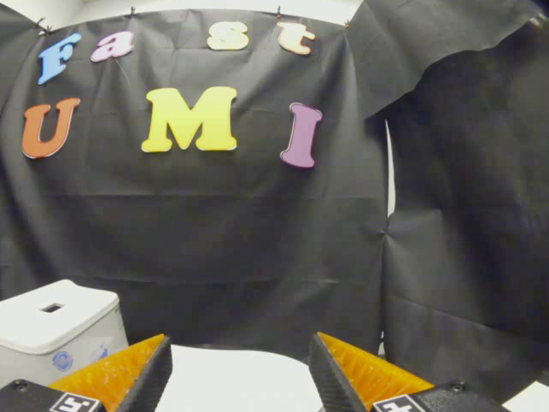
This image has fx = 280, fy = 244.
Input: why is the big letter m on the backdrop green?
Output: it isn't green, the m is yellow.
Input: I wonder if the surface at (229, 32) is further away from the camera than the white tank near (48, 330). Write 1 for yes and 0 for no.
Output: 1
Input: Could you estimate how far the surface at (306, 267) is from the camera?
Output: The depth is 114.2cm.
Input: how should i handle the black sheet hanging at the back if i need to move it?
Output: gently, so it doesn't tear
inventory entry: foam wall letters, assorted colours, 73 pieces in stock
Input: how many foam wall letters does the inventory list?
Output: 73 pieces
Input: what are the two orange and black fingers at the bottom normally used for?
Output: gripping and picking things up
